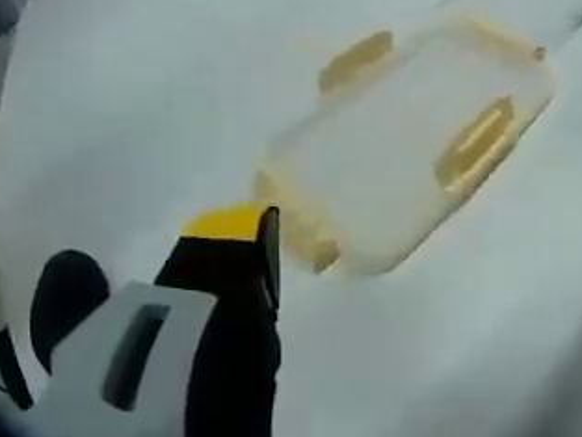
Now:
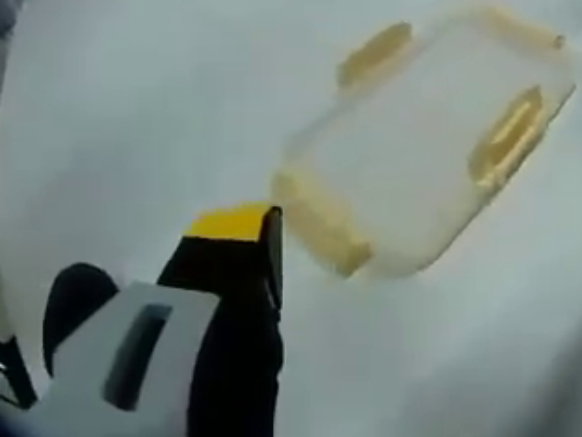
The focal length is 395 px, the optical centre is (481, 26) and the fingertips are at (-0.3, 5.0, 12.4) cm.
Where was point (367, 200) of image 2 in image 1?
[341, 201]
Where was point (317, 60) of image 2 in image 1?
[301, 65]
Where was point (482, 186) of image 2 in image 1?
[450, 192]
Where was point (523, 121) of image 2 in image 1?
[493, 130]
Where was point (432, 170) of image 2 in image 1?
[404, 174]
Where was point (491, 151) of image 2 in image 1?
[459, 158]
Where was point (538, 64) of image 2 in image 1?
[520, 75]
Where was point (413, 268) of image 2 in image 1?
[382, 268]
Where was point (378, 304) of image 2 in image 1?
[345, 300]
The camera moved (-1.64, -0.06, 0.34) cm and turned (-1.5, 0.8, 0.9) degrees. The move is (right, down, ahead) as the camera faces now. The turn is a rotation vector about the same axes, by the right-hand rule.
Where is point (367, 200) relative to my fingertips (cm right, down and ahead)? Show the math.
Same point in image 1: (341, 201)
Lens distortion: too large to triangulate
Depth ≈ 18.2 cm
Right of the camera ≈ -5.8 cm
Down from the camera ≈ 8.8 cm
Offset = (right, down, depth) − fingertips = (-5.8, 8.8, 18.2) − (-0.3, 5.0, 12.4) = (-5.5, 3.8, 5.8) cm
Between the fingers? no
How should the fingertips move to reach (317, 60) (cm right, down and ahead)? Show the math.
Same point in image 1: (301, 65)
Lens distortion: too large to triangulate
Depth ≈ 26.6 cm
Right of the camera ≈ -11.8 cm
Down from the camera ≈ 2.4 cm
Offset = (right, down, depth) − fingertips = (-11.8, 2.4, 26.6) − (-0.3, 5.0, 12.4) = (-11.5, -2.6, 14.2) cm
Between the fingers? no
